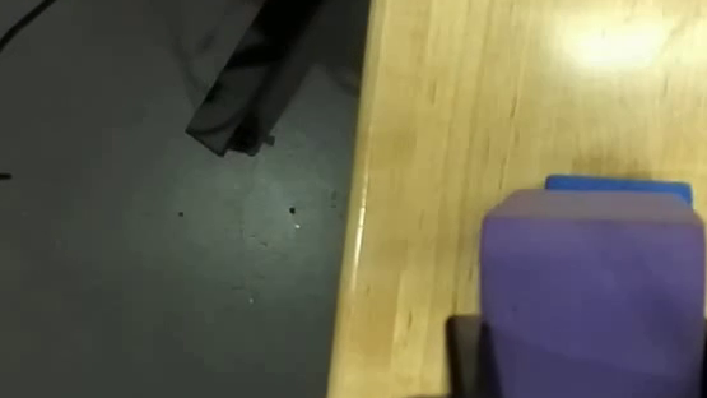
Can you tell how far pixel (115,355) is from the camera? I'd say 142.3 cm.
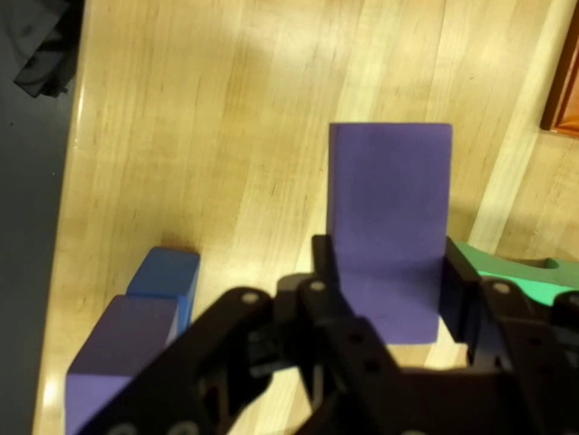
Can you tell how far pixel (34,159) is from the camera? I'd say 125.9 cm.
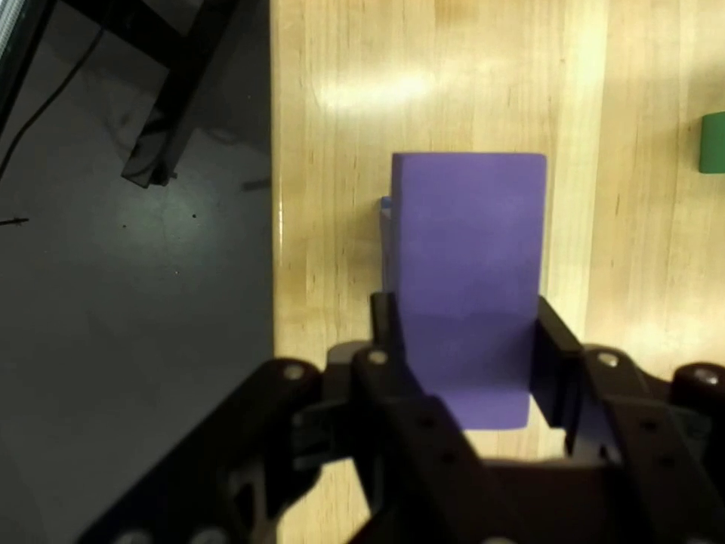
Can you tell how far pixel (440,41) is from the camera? I'd say 34.0 cm.
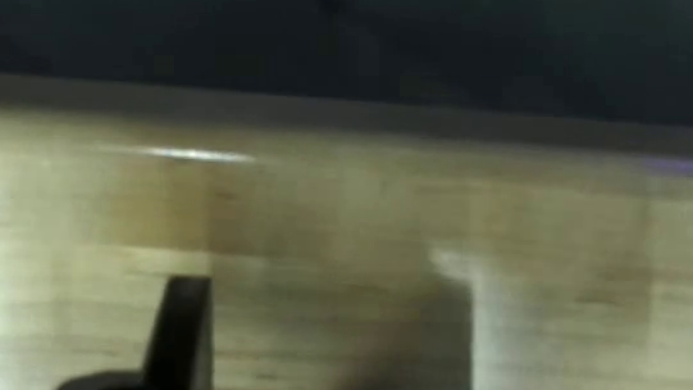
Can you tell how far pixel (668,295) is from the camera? I'd say 17.8 cm.
